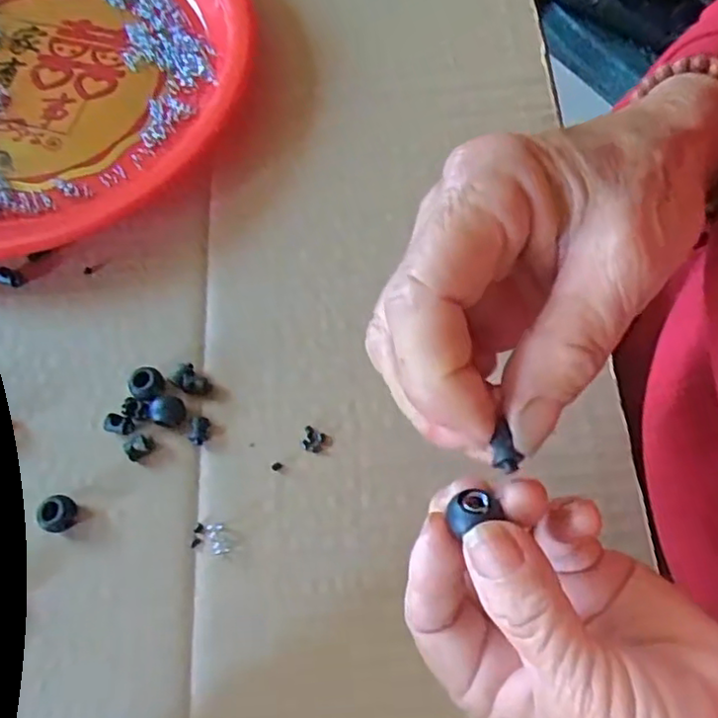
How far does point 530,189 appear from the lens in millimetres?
163

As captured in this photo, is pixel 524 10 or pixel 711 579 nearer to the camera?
pixel 711 579

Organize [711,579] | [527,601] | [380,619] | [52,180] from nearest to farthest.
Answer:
[527,601] < [711,579] < [380,619] < [52,180]

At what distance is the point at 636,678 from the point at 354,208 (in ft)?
0.82

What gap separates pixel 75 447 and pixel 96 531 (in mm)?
41

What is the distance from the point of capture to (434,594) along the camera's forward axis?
0.20m

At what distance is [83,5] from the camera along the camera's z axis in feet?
1.29

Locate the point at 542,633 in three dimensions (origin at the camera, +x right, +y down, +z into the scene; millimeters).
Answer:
(49, 74, 173)

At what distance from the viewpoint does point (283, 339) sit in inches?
12.16

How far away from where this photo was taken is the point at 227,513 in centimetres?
28.1

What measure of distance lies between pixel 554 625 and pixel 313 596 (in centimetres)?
11.9

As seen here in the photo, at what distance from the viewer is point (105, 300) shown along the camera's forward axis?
12.75 inches

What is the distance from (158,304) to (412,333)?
204 millimetres

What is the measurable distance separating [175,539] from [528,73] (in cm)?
30.6

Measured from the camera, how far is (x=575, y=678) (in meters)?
0.17

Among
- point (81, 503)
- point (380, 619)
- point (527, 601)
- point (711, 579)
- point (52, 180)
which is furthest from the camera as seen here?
point (52, 180)

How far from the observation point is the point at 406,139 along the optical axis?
1.149 feet

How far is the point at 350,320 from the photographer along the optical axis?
0.31 meters

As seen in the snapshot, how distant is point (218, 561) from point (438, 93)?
0.27 meters

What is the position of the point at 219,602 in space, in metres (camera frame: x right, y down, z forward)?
(-0.058, 0.101, 0.267)

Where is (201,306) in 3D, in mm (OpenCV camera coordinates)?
(-80, -27, 326)

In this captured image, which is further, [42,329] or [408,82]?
[408,82]

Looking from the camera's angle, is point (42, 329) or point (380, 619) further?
point (42, 329)
